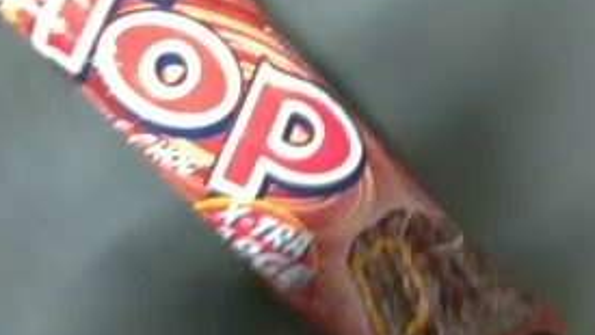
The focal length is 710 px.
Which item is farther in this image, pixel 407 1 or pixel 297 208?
pixel 407 1

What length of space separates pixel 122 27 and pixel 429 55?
0.276 feet

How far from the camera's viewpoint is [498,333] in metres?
0.190

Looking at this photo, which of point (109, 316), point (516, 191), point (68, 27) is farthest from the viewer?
point (516, 191)

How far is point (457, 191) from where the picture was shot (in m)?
0.196

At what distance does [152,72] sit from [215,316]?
0.064m

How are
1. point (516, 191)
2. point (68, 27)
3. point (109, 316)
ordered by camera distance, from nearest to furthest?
point (68, 27) → point (109, 316) → point (516, 191)

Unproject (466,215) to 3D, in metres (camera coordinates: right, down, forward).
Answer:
(0.045, 0.013, 0.197)

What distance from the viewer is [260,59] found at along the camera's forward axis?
0.522 ft

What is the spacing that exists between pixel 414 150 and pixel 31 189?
0.098 metres

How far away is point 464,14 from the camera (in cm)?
19.4

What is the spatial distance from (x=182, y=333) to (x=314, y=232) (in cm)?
4.2

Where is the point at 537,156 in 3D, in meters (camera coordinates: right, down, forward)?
(0.067, -0.003, 0.205)

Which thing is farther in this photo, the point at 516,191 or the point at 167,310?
the point at 516,191

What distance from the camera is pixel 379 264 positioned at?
174mm

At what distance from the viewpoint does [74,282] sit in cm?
16.5

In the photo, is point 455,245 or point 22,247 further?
point 455,245

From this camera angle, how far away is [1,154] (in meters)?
0.158

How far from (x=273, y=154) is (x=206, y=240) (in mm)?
30

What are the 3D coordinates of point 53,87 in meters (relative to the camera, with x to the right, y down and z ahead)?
(-0.058, -0.019, 0.161)

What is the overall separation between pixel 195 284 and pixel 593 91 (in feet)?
0.415

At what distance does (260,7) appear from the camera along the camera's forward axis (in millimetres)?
174

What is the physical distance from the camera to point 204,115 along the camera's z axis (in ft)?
0.511
